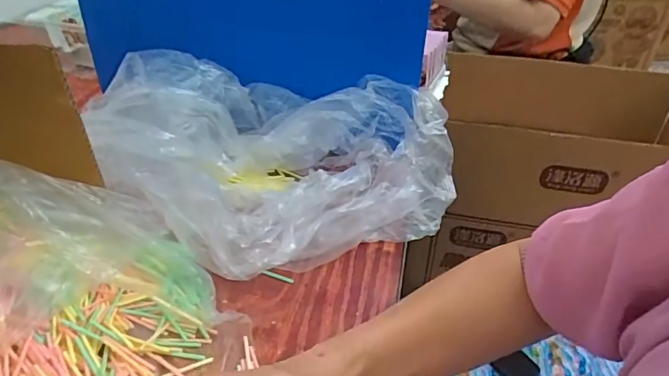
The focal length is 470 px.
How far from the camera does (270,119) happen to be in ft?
2.401

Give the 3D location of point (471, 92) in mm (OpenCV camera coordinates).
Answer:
(321, -223, 1099)

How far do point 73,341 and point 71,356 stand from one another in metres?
0.014

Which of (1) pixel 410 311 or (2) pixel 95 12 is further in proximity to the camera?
(2) pixel 95 12

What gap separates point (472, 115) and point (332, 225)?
655 millimetres

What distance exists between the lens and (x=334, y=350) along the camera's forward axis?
29.4 cm

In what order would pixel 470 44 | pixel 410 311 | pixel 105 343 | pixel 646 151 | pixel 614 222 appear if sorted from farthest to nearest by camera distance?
pixel 470 44, pixel 646 151, pixel 105 343, pixel 410 311, pixel 614 222

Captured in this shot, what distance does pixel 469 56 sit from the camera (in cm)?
108.6

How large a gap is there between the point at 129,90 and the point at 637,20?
2.639m

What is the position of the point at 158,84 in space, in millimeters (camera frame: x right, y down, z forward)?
(-238, -140, 635)

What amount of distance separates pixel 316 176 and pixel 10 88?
1.086 feet

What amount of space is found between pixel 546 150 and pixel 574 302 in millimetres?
598

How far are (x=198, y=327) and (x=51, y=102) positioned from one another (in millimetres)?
275

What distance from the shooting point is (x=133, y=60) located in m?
0.670

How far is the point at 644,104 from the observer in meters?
1.045

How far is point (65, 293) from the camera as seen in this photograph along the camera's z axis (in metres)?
0.475

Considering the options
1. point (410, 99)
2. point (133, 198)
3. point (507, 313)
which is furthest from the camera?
point (410, 99)

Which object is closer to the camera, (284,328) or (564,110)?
(284,328)

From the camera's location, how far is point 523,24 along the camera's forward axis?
3.844 ft

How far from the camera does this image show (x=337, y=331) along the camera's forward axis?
499 millimetres

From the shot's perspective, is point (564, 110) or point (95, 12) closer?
point (95, 12)

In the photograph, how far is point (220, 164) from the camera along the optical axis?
654 mm

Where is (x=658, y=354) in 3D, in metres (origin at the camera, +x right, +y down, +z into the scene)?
(0.160, 0.082, 0.232)
